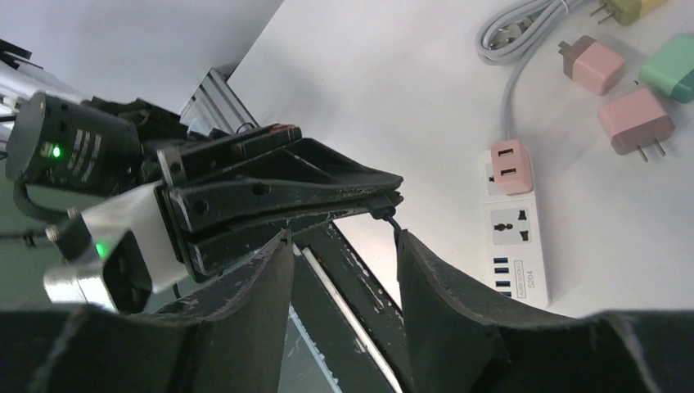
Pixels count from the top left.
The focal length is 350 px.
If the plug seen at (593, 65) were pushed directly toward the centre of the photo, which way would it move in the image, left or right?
Left.
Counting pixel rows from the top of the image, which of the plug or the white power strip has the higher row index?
The white power strip.
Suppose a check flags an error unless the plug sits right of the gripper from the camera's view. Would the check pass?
Yes.
